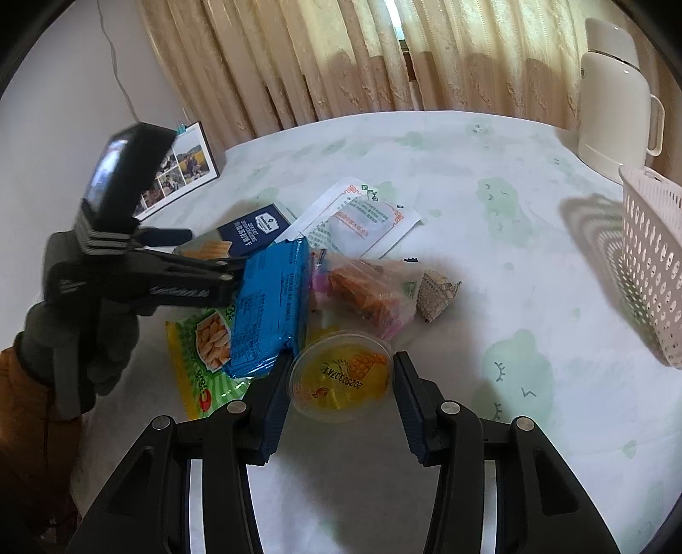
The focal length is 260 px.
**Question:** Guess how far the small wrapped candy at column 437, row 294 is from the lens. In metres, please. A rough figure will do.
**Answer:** 0.14 m

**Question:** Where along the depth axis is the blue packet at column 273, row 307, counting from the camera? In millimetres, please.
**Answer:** 131 mm

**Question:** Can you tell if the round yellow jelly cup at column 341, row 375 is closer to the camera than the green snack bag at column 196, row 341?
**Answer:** Yes

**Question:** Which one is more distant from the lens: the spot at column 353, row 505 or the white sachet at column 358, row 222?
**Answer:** The white sachet at column 358, row 222

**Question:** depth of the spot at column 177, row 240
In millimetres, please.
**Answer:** 217 mm

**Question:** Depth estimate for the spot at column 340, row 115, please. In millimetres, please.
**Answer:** 805 mm

